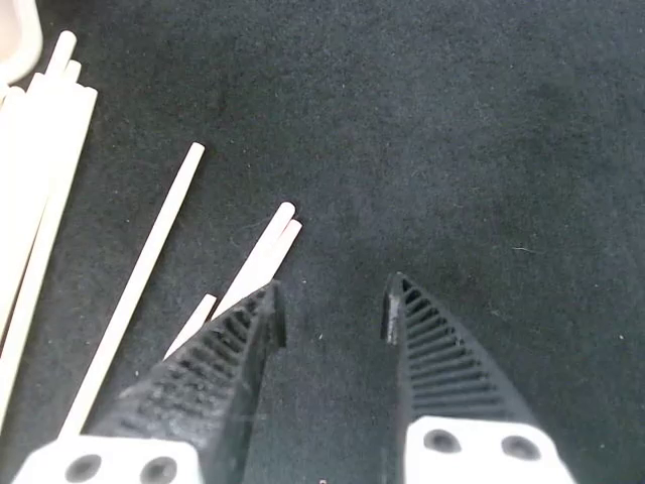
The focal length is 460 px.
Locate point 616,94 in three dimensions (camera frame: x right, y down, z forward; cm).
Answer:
(11.4, -5.4, 17.5)

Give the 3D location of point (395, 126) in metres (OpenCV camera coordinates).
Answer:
(0.030, -0.042, 0.175)

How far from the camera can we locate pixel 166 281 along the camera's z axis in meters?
0.166

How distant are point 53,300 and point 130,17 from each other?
116 millimetres

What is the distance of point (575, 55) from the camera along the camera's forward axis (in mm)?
179

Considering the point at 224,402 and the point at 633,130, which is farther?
the point at 633,130

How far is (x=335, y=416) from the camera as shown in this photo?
0.156 meters

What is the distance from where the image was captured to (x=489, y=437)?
0.078 m

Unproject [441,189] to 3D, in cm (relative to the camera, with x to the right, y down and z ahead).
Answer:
(4.6, -1.7, 17.0)

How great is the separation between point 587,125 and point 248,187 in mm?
129

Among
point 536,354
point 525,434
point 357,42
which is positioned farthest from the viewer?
point 357,42

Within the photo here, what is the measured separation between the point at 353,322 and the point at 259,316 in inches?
2.16

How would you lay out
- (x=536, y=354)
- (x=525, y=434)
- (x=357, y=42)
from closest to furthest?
1. (x=525, y=434)
2. (x=536, y=354)
3. (x=357, y=42)

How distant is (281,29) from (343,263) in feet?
0.320

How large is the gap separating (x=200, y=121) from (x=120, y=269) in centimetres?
6.3

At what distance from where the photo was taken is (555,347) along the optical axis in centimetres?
15.8

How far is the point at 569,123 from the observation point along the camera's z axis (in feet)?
0.569

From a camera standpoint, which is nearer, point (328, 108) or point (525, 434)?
point (525, 434)

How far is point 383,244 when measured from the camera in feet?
0.546

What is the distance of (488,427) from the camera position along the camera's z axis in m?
0.080

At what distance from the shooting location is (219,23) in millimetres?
186

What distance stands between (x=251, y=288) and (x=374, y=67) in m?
0.098

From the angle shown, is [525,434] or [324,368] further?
[324,368]
